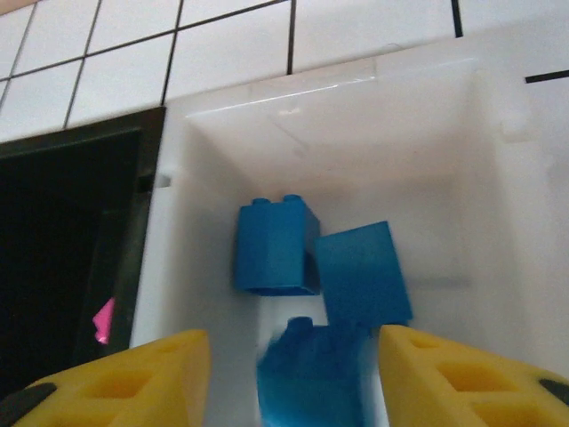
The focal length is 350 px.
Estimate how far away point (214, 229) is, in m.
0.147
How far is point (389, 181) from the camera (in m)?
0.163
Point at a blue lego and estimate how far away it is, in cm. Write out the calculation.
Pixel: (362, 284)
Opposite edges: (349, 231), (373, 327)
Size in pixels = √((373 - 349)² + (327 - 231)²) = 99 px
True size ≈ 3.8 cm
Depth = focal length × true size / size in pixels = 350 × 3.8 / 99 = 13.4 cm
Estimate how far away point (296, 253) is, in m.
0.149
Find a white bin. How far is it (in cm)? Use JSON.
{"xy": [415, 138], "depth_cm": 12.9}
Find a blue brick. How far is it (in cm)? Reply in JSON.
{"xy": [311, 384], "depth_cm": 11.8}
